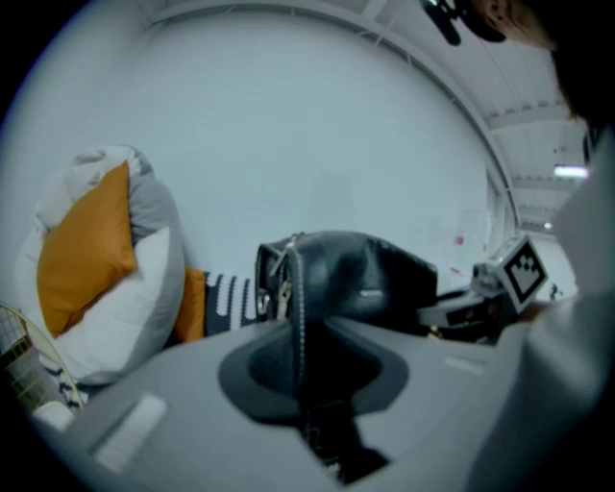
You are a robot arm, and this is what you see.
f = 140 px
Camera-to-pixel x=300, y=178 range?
approximately 62.8 centimeters

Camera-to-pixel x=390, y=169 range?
approximately 70.9 centimeters

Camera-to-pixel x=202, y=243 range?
approximately 57.9 centimeters

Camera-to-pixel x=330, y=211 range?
approximately 68.4 centimeters

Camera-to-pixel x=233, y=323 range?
approximately 57.2 centimeters

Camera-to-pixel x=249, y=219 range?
approximately 61.1 centimeters

